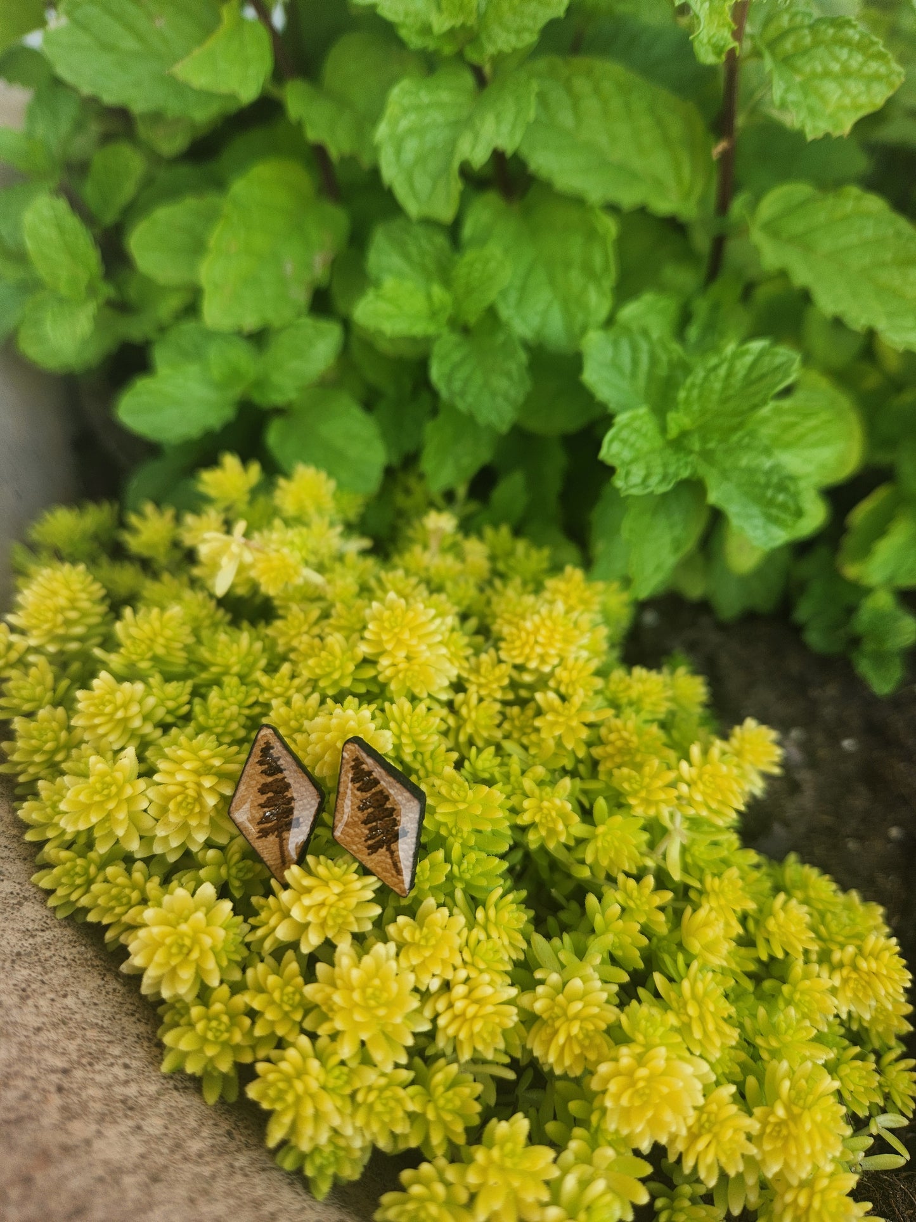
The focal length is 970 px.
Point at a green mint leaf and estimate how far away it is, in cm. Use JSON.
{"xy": [617, 137], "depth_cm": 15.3}
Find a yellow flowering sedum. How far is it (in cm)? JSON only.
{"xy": [366, 1004], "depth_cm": 11.0}
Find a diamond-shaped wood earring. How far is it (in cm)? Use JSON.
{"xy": [276, 803], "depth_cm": 12.0}
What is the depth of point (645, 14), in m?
0.161
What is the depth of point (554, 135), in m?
0.154
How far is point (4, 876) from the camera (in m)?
0.125
